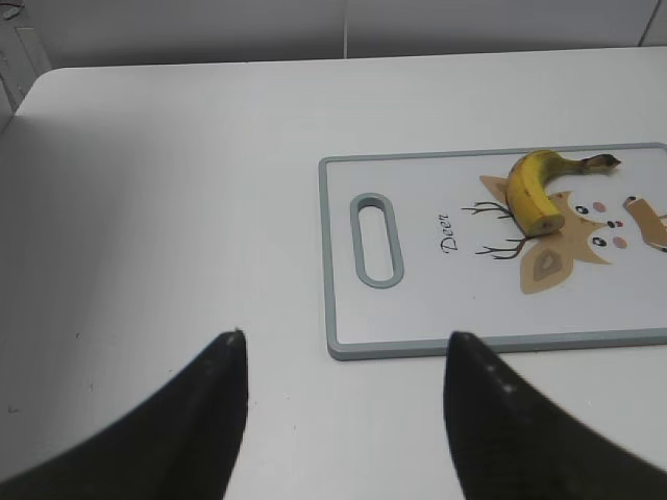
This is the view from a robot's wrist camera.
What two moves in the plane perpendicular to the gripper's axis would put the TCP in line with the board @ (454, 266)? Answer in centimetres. right: 9.8 centimetres, down: 10.6 centimetres
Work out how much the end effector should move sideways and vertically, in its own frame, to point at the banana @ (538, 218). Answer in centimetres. right: 16.8 centimetres, down: 6.9 centimetres
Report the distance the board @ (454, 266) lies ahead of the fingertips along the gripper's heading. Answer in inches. around 11.7 inches
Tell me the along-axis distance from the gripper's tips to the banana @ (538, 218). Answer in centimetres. around 31.4 centimetres
